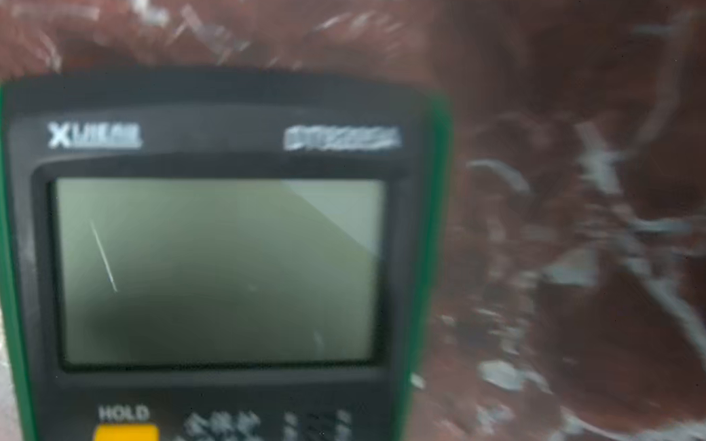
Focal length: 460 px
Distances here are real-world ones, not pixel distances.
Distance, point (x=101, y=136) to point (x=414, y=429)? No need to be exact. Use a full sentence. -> The distance of point (x=101, y=136) from point (x=414, y=429) is about 4 in.
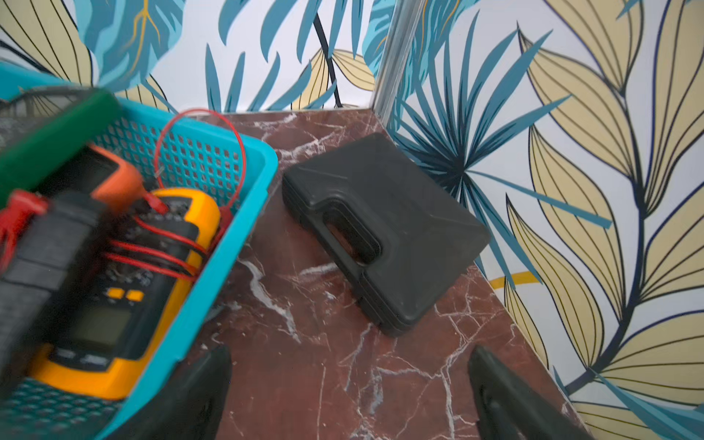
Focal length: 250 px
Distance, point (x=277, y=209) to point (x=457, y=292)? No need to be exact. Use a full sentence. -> The distance of point (x=277, y=209) from point (x=457, y=292) is about 11 in.
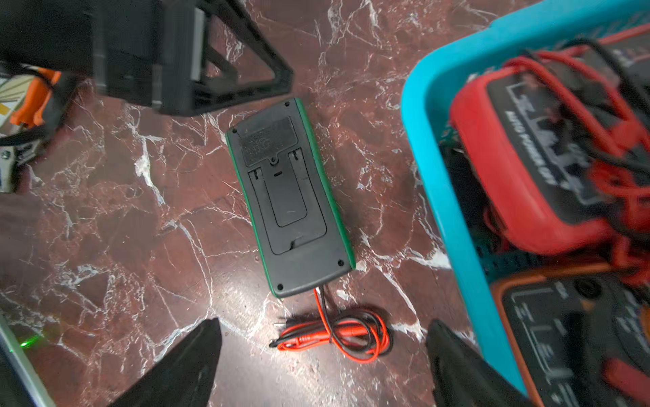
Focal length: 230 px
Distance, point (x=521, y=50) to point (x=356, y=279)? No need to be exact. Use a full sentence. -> The distance of point (x=521, y=50) from point (x=356, y=279) is about 8 in.
